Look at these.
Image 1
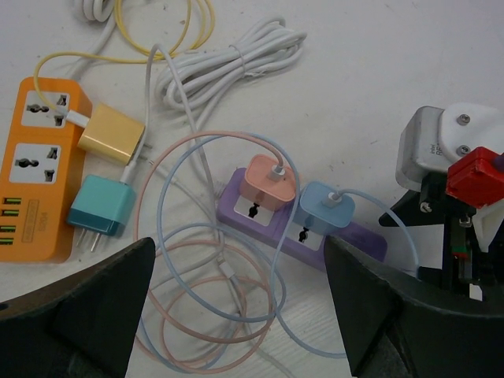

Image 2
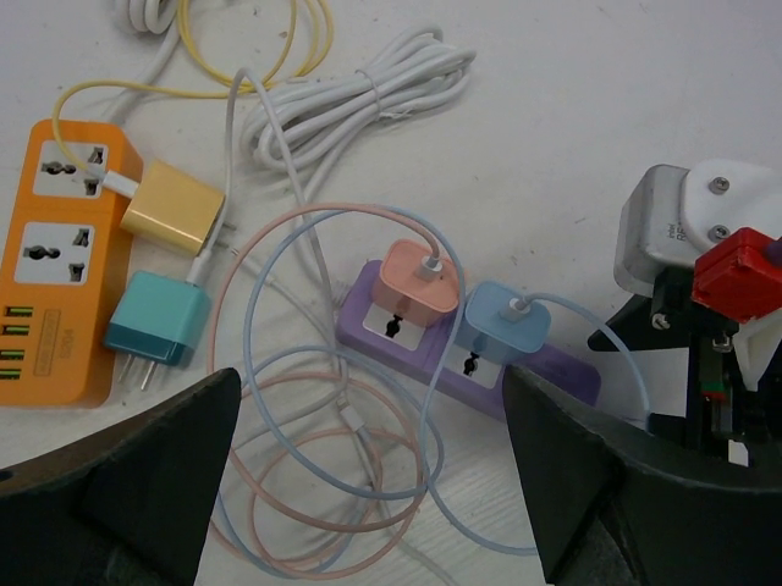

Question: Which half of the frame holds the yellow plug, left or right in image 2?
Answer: left

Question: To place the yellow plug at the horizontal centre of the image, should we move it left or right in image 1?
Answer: right

